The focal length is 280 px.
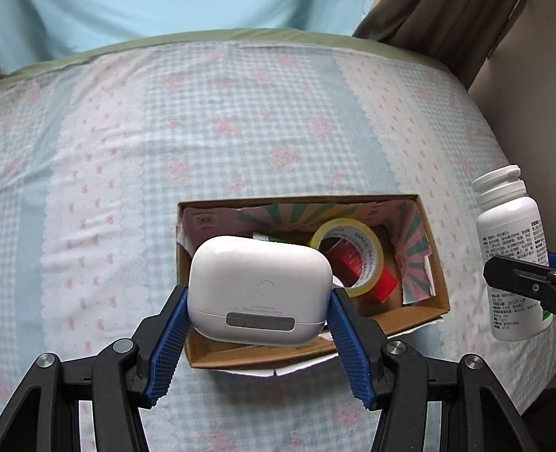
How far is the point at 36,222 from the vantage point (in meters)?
0.327

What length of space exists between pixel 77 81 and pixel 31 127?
144 millimetres

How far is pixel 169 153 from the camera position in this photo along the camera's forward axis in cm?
41.4

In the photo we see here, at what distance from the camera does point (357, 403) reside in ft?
1.074

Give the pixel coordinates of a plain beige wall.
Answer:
[553, 91]

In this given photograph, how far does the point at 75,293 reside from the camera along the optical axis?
309mm

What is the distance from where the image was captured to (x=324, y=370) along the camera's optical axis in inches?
13.41

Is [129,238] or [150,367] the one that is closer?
[150,367]

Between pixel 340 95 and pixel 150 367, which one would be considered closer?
pixel 150 367

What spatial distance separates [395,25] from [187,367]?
0.982 m

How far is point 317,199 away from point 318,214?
0.035 m

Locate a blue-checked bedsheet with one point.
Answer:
(87, 225)

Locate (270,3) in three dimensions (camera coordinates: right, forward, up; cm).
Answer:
(-1.0, 69.1, 71.2)

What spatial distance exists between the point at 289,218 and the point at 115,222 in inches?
9.81

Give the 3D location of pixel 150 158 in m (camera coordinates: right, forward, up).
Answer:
(-0.202, 0.406, 0.108)

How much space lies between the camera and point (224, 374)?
1.037ft

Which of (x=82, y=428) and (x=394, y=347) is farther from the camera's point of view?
(x=82, y=428)

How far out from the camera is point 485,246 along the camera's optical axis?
0.451 feet

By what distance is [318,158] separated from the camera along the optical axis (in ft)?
1.506
